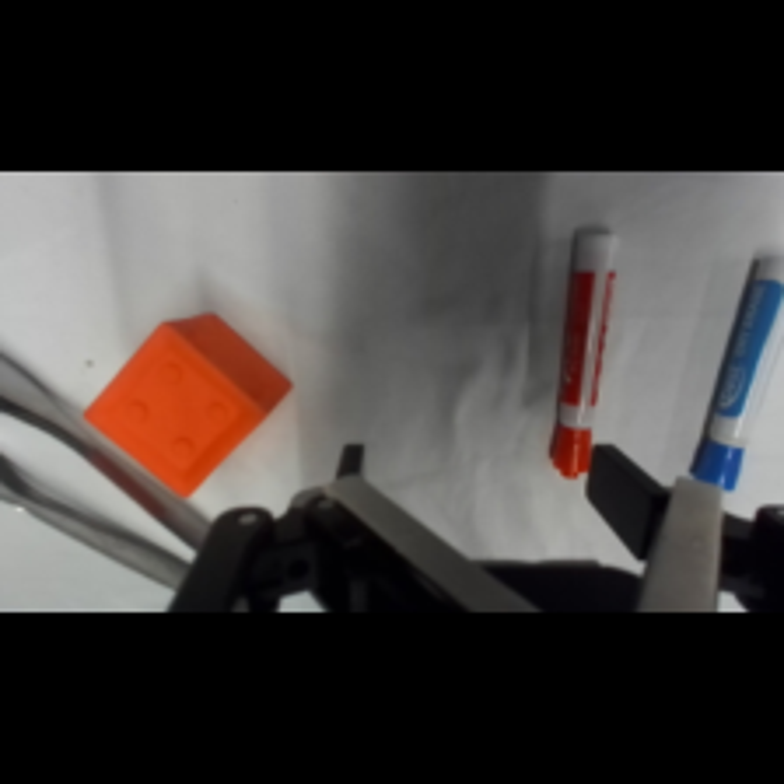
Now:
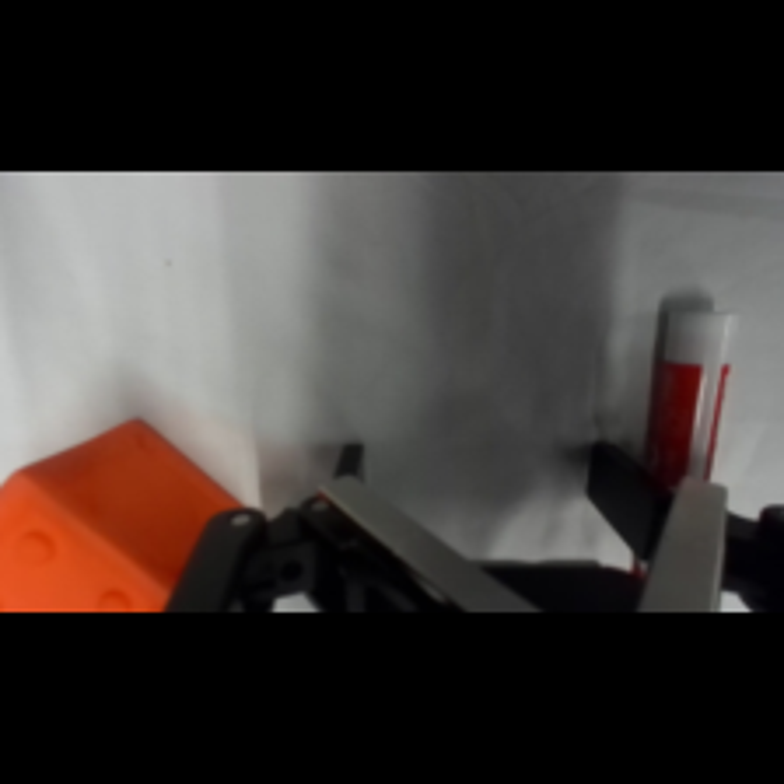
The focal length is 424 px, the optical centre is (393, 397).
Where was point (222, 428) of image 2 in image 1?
[270, 320]
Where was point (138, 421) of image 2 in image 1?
[212, 314]
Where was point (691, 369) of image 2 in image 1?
[588, 274]
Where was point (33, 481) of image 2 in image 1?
[172, 329]
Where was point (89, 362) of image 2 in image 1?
[178, 272]
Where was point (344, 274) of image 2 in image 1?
[354, 210]
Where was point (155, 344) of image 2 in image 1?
[224, 260]
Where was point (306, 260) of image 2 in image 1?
[328, 199]
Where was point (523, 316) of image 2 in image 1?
[478, 240]
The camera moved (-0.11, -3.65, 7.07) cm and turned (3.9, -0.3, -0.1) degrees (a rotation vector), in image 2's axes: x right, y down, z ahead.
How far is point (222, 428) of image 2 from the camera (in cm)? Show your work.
Same point in image 1: (270, 320)
Lens distortion: small
With the camera's turn undone = (270, 320) rotated by (-3.9, 0.3, 0.1) degrees = (274, 349)
Shift in y = 349 - 428 = -79 px
Pixels from centre = 349 - 397 = -48 px
Depth = (focal length * move down - pixels from centre * move ahead) / shift = (424 * (-3.65) - (-48) * 7.07) / (-79) = (-1547.6 - (-339.36)) / (-79) = -1208.24 / (-79) = 15.3 cm
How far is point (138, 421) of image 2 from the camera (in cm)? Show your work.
Same point in image 1: (212, 314)
Lens distortion: small
With the camera's turn undone = (212, 314) rotated by (-3.9, 0.3, 0.1) degrees = (217, 343)
Shift in x = 217 - 138 = 79 px
Pixels from centre = 217 - 393 = -176 px
Depth = (focal length * move right - pixels from centre * move ahead) / shift = (424 * (-0.11) - (-176) * 7.07) / 79 = (-46.64 - (-1244.32)) / 79 = 1197.68 / 79 = 15.2 cm
